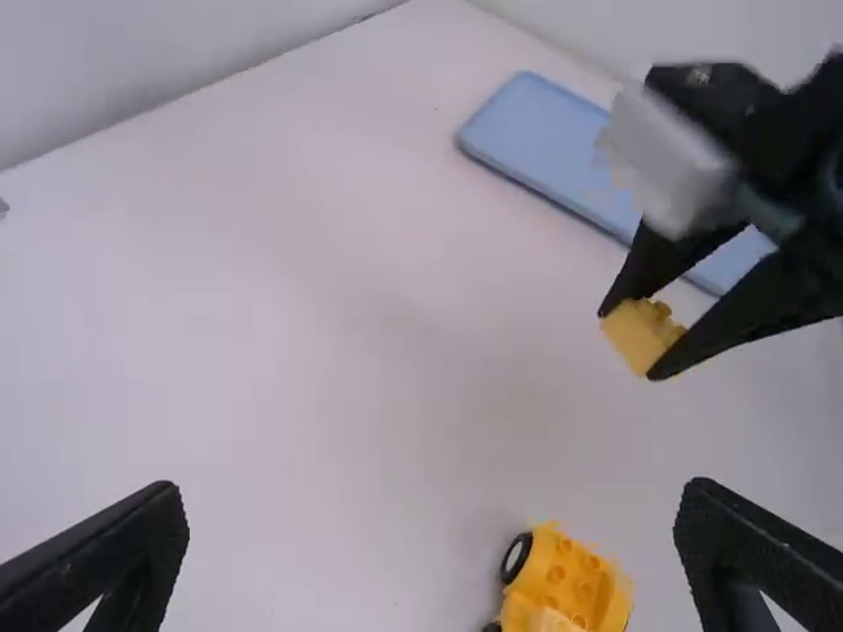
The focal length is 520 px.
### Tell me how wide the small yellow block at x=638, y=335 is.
I'd say 3.1 centimetres.

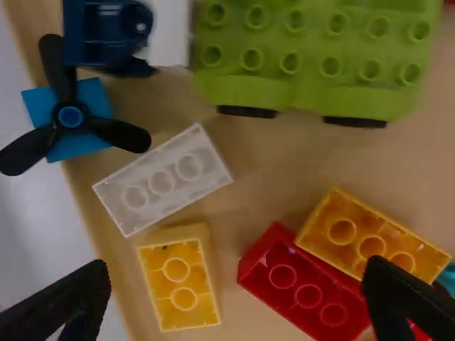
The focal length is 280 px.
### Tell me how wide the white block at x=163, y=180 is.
I'd say 3.3 centimetres.

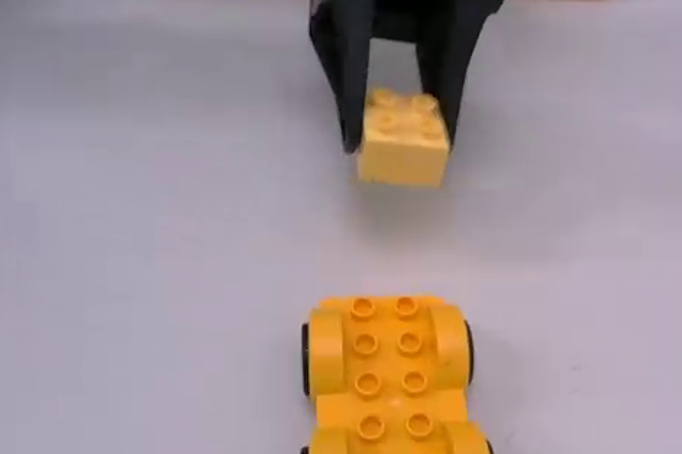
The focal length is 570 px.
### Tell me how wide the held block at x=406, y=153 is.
I'd say 3.2 centimetres.

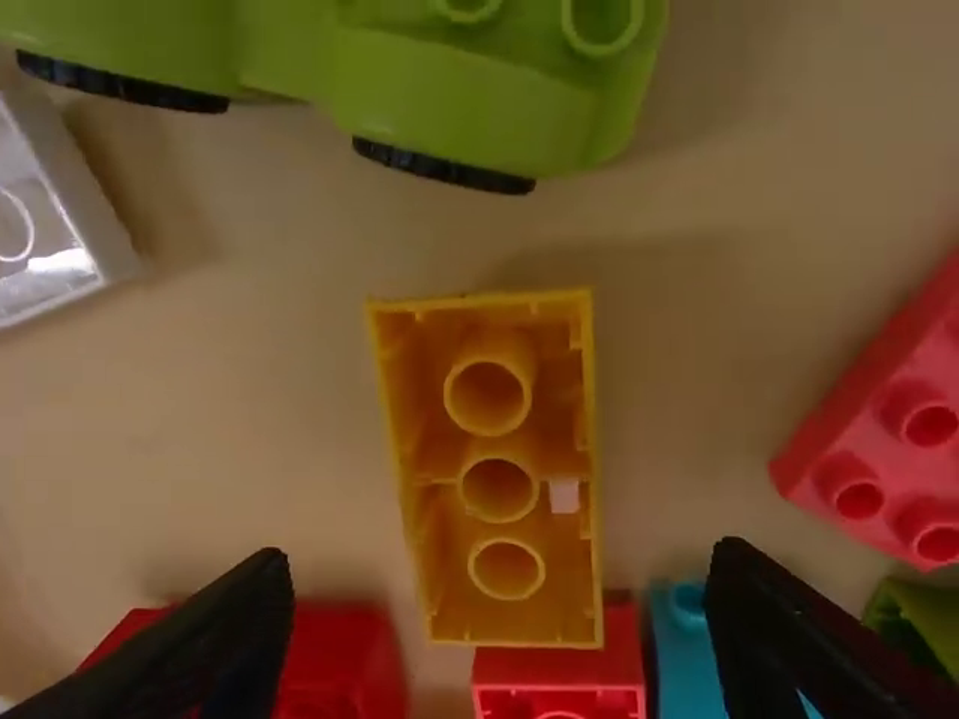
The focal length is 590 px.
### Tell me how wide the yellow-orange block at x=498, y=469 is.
I'd say 3.3 centimetres.

